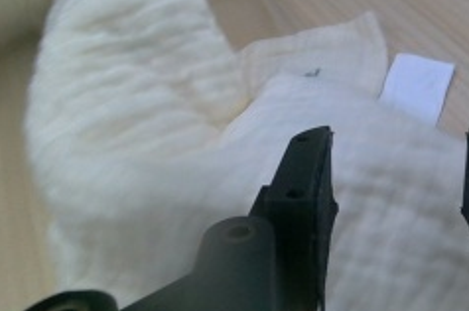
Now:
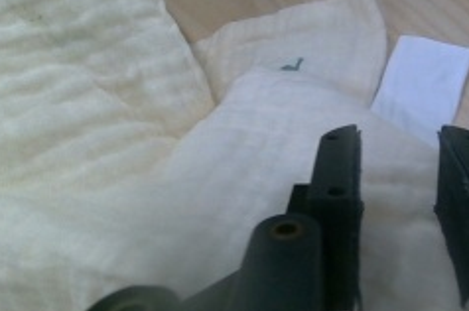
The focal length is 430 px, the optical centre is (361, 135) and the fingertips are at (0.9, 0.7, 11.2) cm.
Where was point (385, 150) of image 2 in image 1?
[396, 146]
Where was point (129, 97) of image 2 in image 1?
[182, 92]
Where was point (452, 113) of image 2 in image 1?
[438, 112]
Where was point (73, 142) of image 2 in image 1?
[147, 123]
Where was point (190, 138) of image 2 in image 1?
[233, 125]
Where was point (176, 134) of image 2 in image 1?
[217, 124]
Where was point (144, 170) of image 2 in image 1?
[199, 147]
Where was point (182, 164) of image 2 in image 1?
[228, 144]
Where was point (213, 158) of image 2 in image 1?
[253, 140]
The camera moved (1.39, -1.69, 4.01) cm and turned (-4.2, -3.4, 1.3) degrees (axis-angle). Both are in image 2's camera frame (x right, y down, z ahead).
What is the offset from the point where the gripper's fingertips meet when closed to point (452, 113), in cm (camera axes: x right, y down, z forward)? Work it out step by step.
Same point in image 1: (438, 112)
Lens distortion: small
Without the rotation = (438, 112) rotated by (4.2, 3.4, -1.3) degrees = (464, 78)
Shift in y = 78 − 113 = -35 px
Pixels from centre = 78 − 135 = -57 px
Depth = (focal length × move down − pixels from centre × move ahead) ÷ shift = (430 × (-1.69) − (-57) × 4.01) ÷ (-35) = (-726.7 − (-228.57)) ÷ (-35) = -498.13 ÷ (-35) = 14.2 cm
Right of the camera = (x − centre x) × depth ÷ focal length = (452 − 361) × 14.2 ÷ 430 = 3.0 cm
Down from the camera = (y − centre y) × depth ÷ focal length = (113 − 135) × 14.2 ÷ 430 = -0.7 cm
From the fingertips = (right, down, depth) − fingertips = (3.0, -0.7, 14.2) − (0.9, 0.7, 11.2) = (2.1, -1.4, 3.0) cm
Would the fingertips close on that exact spot? no
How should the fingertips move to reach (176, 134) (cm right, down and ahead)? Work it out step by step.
Same point in image 1: (217, 124)
Lens distortion: small
Without the rotation = (217, 124) rotated by (4.2, 3.4, -1.3) degrees = (244, 96)
Shift in x = 244 − 176 = 68 px
Pixels from centre = 244 − 361 = -117 px
Depth = (focal length × move right − pixels from centre × move ahead) ÷ shift = (430 × 1.39 − (-117) × 4.01) ÷ 68 = (597.7 − (-469.17)) ÷ 68 = 1066.87 ÷ 68 = 15.7 cm
Right of the camera = (x − centre x) × depth ÷ focal length = (176 − 361) × 15.7 ÷ 430 = -6.8 cm
Down from the camera = (y − centre y) × depth ÷ focal length = (134 − 135) × 15.7 ÷ 430 = 0.0 cm
From the fingertips = (right, down, depth) − fingertips = (-6.8, 0.0, 15.7) − (0.9, 0.7, 11.2) = (-7.7, -0.7, 4.5) cm
Would the fingertips close on that exact spot? no
